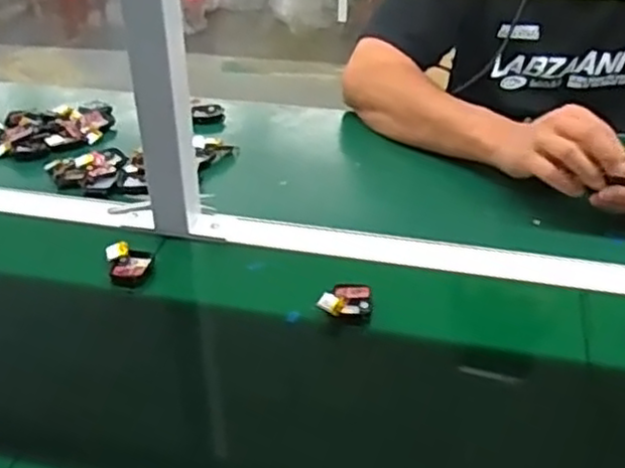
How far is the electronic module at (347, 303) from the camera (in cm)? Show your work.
Edges: (316, 301), (372, 303)
Physical span: about 5.0 cm
Span in the image = sqrt((372 - 316)^2 + (303 - 301)^2) = 56 px
Focal length: about 700 px
Distance = focal length * physical span / span in the image = 700 * 5.0 / 56 = 62.5 cm
